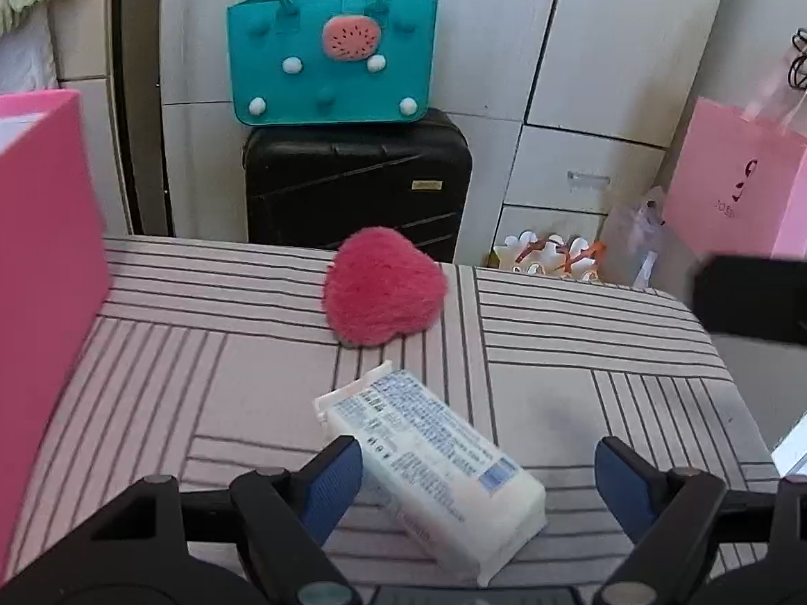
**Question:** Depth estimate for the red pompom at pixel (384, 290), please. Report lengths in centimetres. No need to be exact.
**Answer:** Close to 23 cm.

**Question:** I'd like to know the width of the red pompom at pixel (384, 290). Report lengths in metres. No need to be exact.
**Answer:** It's about 0.06 m across.

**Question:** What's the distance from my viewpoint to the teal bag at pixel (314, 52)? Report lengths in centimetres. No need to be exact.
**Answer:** It's 63 cm away.

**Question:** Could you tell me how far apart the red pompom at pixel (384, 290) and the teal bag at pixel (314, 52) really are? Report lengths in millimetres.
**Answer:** Roughly 570 mm in a straight line.

